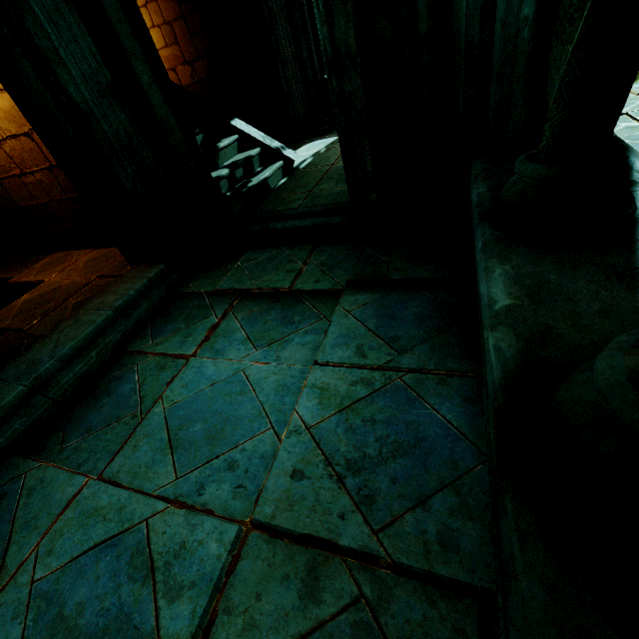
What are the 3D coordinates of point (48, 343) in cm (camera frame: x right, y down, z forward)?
(-223, 20, 263)

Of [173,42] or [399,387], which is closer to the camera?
[399,387]

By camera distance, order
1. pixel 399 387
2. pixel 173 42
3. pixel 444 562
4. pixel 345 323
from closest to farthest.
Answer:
pixel 444 562 < pixel 399 387 < pixel 345 323 < pixel 173 42

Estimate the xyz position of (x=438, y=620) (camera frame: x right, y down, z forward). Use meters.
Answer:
(0.38, 0.97, 1.03)

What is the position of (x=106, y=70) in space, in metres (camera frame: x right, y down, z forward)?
(-1.72, -2.01, 2.58)

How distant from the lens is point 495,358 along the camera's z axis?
0.79m

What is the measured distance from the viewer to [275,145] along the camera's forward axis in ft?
16.8

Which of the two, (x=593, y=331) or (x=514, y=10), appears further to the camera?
(x=514, y=10)

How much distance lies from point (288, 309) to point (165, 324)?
1.13m

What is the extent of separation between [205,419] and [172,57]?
9.23 metres

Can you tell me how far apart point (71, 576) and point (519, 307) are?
203cm

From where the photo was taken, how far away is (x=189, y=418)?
1927 millimetres

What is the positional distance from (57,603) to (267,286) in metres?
2.20

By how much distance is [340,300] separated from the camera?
7.89 ft

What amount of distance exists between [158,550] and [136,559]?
0.32 ft

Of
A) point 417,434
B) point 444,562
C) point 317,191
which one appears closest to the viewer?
point 444,562

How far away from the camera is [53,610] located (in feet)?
4.21

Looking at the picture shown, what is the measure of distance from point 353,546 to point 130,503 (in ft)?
3.65

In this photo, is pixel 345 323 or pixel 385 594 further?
pixel 345 323

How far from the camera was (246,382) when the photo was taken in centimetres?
204

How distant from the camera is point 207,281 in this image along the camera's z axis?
128 inches

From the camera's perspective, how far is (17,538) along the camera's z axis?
1561 mm

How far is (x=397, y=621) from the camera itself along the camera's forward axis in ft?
3.44
